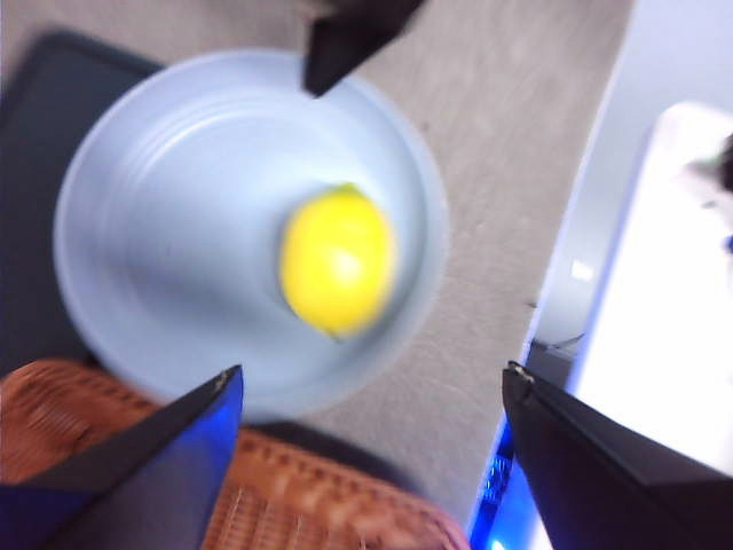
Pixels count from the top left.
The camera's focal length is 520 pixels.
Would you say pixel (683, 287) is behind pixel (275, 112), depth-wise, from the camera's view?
Yes
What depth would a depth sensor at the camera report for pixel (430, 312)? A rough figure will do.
15 inches or so.
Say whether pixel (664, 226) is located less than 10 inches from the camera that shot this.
No
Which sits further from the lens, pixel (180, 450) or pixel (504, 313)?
My answer is pixel (504, 313).
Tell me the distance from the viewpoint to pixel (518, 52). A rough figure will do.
The camera is 17 inches from pixel (518, 52).
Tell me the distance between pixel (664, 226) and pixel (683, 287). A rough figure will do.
My estimate is 2 inches.
